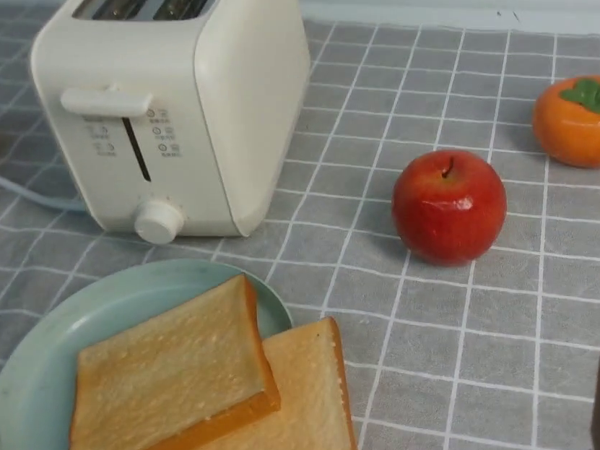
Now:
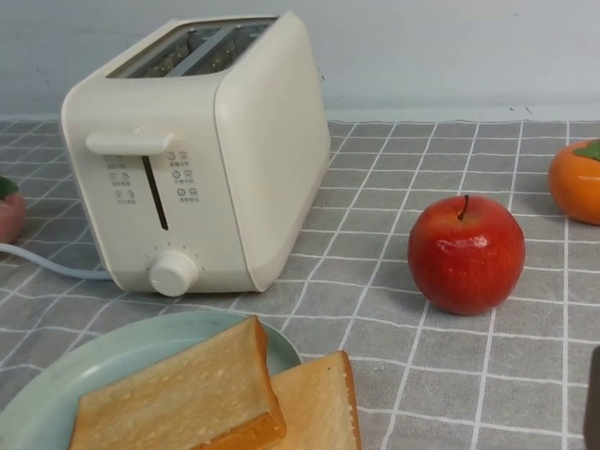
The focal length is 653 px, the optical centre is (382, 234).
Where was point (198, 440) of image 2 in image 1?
[199, 414]
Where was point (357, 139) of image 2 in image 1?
[337, 44]
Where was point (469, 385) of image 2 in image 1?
[449, 340]
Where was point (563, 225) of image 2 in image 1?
[544, 165]
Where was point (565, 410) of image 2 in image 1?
[537, 368]
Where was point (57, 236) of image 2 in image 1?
[31, 155]
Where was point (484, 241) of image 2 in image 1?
[467, 204]
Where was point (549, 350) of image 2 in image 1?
[525, 305]
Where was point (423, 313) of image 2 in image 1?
[405, 262]
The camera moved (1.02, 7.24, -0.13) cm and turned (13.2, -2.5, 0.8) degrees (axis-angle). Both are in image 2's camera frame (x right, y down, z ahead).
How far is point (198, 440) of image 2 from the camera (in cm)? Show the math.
Match in image 1: (199, 414)
Lens distortion: small
Without the rotation = (199, 414) rotated by (-13.2, 2.5, -0.8) degrees = (217, 590)
Parallax in y = 590 - 440 = 150 px
Pixels from centre = 590 - 234 = 356 px
Depth = (focal length * move down - pixels from centre * move ahead) / parallax = (653 * 7.24 - 356 * (-0.13)) / 150 = (4727.72 - (-46.28)) / 150 = 4774 / 150 = 31.8 cm
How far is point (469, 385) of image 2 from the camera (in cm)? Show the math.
Match in image 1: (449, 340)
Lens distortion: small
Without the rotation = (449, 340) rotated by (-13.2, 2.5, -0.8) degrees = (486, 503)
Parallax in y = 503 - 385 = 118 px
Pixels from centre = 503 - 234 = 269 px
Depth = (focal length * move down - pixels from centre * move ahead) / parallax = (653 * 7.24 - 269 * (-0.13)) / 118 = (4727.72 - (-34.97)) / 118 = 4762.69 / 118 = 40.4 cm
